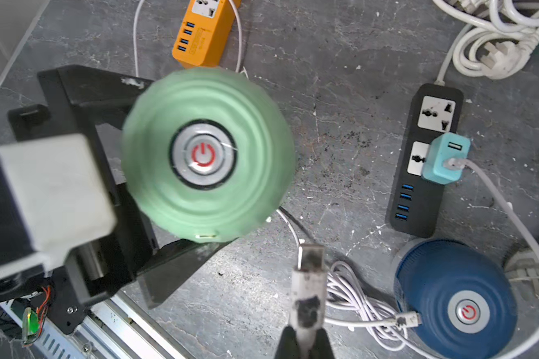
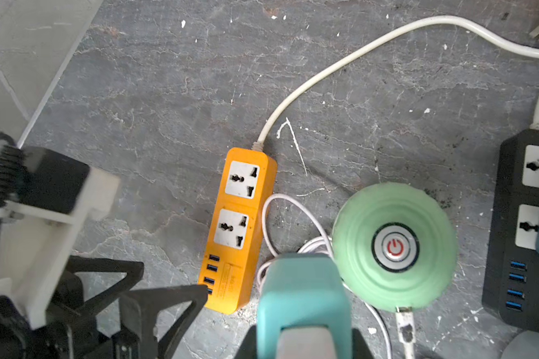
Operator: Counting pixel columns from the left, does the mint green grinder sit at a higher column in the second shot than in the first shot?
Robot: yes
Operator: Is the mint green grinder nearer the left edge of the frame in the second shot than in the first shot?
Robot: no
